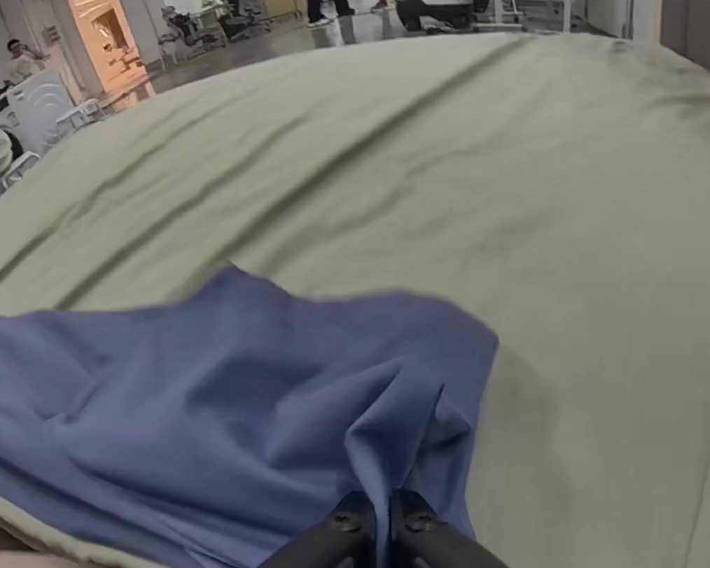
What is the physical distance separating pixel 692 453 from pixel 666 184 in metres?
0.257

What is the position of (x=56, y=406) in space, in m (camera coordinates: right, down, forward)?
(-0.212, 0.078, 0.221)

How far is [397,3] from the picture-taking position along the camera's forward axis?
324.9 cm

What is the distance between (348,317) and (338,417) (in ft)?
0.284

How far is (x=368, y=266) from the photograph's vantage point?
265 mm

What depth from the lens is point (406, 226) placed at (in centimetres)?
29.0

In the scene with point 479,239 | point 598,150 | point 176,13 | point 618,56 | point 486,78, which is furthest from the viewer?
point 176,13

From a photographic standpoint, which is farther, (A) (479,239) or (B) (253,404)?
(A) (479,239)

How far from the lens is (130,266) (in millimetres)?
336

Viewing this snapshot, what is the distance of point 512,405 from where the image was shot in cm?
17.3

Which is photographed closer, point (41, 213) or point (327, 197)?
point (327, 197)

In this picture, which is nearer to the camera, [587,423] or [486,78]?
[587,423]

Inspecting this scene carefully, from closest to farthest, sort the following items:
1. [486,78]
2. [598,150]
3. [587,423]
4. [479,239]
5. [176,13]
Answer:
[587,423]
[479,239]
[598,150]
[486,78]
[176,13]

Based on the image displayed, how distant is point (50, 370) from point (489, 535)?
0.301 metres

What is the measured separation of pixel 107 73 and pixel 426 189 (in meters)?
8.659

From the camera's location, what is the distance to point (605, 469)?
0.454 feet

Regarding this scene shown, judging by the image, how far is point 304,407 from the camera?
0.485ft

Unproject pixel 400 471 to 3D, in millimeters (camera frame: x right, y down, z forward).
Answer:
(15, 62, 122)

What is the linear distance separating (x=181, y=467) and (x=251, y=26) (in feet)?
23.526

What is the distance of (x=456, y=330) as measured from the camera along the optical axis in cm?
20.0

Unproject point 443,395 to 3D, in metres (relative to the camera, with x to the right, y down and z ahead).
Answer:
(0.034, 0.043, 0.148)

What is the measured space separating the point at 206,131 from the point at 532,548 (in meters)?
0.656

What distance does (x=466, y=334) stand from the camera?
19.8cm
